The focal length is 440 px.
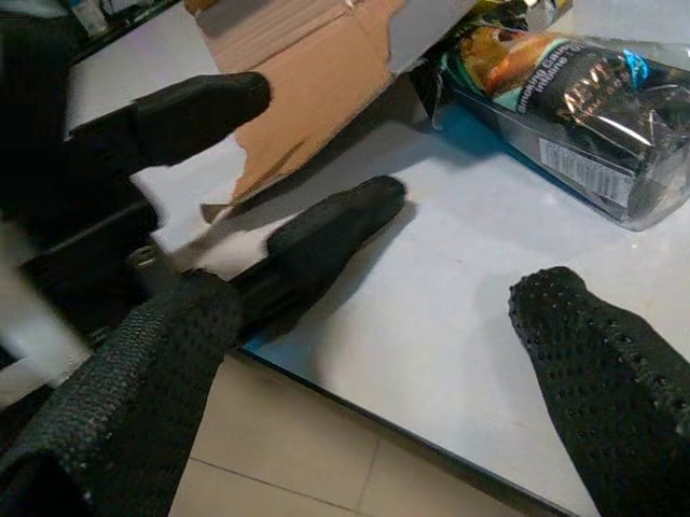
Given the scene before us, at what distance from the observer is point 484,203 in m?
0.143

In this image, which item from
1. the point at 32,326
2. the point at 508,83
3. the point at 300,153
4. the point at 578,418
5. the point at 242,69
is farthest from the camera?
the point at 242,69

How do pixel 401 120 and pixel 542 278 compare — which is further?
pixel 401 120

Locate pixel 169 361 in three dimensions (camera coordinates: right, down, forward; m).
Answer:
(-0.028, 0.017, 0.070)

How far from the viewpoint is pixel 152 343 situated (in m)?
0.068

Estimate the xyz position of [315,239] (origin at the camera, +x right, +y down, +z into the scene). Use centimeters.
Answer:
(-0.9, -0.4, 13.7)

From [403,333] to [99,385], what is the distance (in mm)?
80

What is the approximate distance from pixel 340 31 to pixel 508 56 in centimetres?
14.6

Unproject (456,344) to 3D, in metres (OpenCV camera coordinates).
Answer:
(0.030, 0.024, 0.114)

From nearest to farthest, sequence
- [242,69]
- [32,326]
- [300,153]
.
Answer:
[32,326], [300,153], [242,69]

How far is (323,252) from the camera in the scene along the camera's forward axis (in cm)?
13.9

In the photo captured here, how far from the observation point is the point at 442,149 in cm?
16.8

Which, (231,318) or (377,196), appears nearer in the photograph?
(231,318)

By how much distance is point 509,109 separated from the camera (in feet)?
0.433

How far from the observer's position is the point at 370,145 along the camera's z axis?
0.618 feet

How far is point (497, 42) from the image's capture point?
0.450ft

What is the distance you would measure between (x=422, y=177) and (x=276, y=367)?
8.6 cm

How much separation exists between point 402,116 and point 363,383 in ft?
0.401

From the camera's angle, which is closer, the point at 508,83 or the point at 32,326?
the point at 32,326

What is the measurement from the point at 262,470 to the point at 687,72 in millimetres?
911

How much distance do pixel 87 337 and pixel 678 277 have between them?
0.150m

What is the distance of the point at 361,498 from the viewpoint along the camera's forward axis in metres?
0.758

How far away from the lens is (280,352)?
13.8 centimetres
